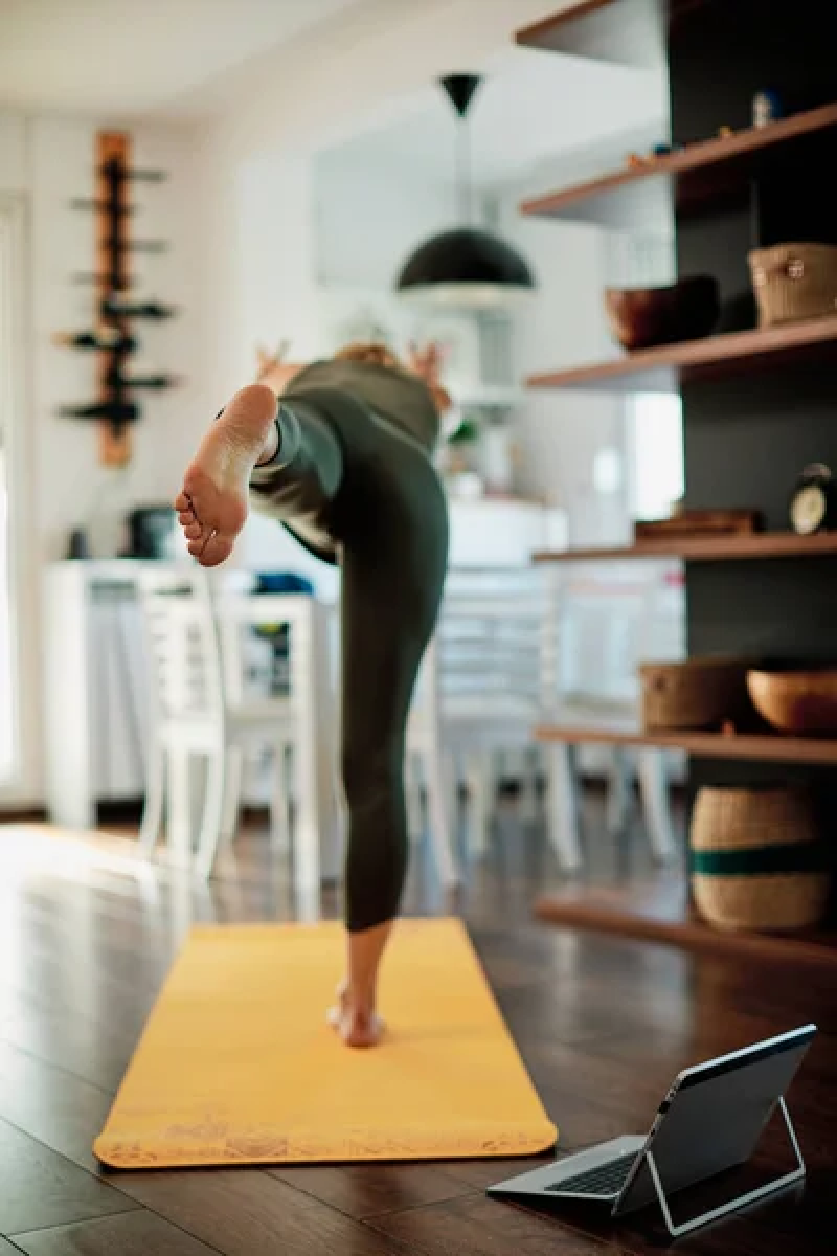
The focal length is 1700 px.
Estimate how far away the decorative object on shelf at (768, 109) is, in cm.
361.9
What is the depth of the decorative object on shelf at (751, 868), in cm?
358.6
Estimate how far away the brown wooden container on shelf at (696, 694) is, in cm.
376.1
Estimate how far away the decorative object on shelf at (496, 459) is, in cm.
780.5
